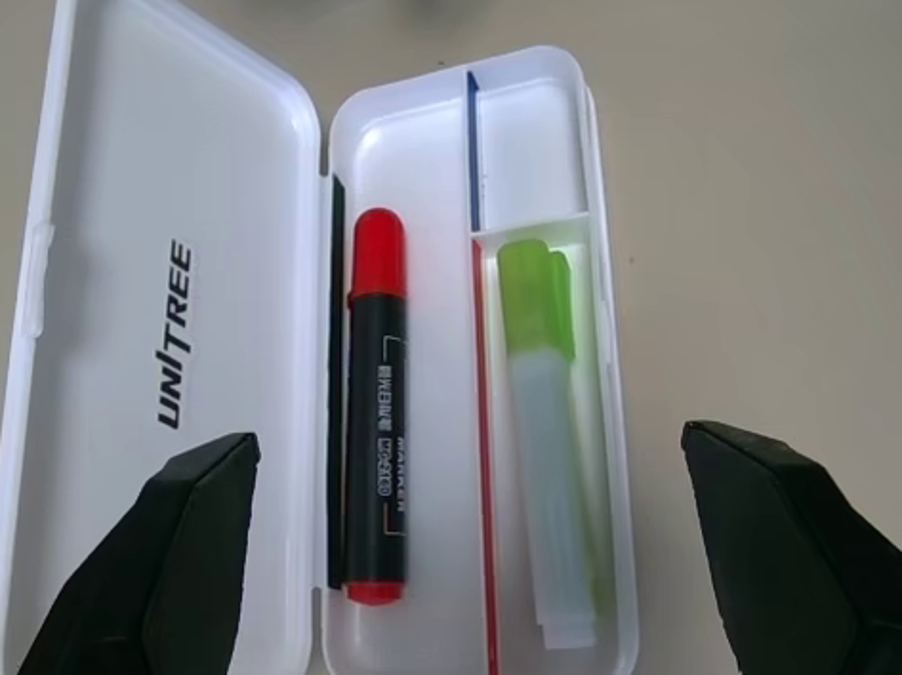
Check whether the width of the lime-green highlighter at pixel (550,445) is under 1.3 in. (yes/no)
Yes.
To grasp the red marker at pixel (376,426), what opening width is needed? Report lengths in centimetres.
The red marker at pixel (376,426) measures 1.6 cm across.
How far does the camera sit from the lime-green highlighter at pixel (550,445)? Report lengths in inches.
The lime-green highlighter at pixel (550,445) appears at a camera distance of 7.9 in.
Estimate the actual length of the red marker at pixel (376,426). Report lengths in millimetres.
Physically, the red marker at pixel (376,426) is about 121 mm in length.
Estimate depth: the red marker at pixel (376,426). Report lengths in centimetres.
From the lens, the red marker at pixel (376,426) is about 21.6 cm away.
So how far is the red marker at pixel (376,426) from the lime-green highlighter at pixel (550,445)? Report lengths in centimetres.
Straight-line distance, the red marker at pixel (376,426) to the lime-green highlighter at pixel (550,445): 5.0 cm.
